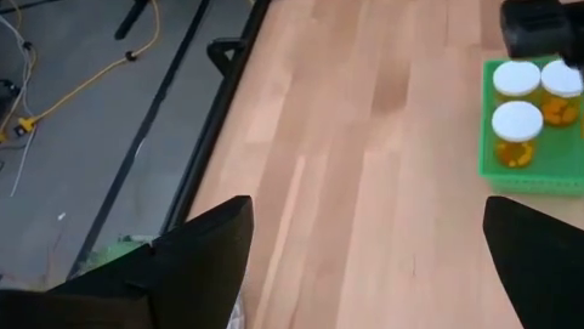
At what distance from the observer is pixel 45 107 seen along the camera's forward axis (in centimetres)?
277.6

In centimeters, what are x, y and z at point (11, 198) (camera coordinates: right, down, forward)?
(-160.4, 19.2, 237.4)

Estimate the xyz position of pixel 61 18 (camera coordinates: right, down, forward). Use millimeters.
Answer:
(-1992, -1266, 3481)

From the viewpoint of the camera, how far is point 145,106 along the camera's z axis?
234.3 centimetres

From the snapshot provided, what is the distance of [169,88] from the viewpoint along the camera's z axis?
7.682 ft

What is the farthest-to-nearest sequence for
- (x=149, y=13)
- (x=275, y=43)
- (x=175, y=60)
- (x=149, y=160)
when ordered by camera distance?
(x=149, y=13)
(x=175, y=60)
(x=149, y=160)
(x=275, y=43)

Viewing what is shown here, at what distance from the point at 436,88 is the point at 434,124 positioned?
59 mm

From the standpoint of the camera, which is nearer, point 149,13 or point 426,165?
point 426,165

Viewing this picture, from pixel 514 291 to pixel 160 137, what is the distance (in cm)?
218.7

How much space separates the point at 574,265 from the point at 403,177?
0.406 meters

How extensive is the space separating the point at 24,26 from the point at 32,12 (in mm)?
217

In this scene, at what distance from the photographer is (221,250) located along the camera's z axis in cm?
9.3

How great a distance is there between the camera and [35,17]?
370.9 centimetres

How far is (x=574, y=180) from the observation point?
13.23 inches

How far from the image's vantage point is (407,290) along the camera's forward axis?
0.397 metres

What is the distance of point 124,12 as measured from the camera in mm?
3086

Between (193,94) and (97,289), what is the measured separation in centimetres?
225.7

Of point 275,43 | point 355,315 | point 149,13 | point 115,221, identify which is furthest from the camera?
point 149,13

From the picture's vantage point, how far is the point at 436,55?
1.768 feet

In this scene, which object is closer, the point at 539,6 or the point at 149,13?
the point at 539,6

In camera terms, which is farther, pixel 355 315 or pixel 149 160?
pixel 149 160

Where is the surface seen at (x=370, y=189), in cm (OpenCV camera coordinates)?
(9.6, 3.1, 47.2)

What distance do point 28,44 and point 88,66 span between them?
1052 mm
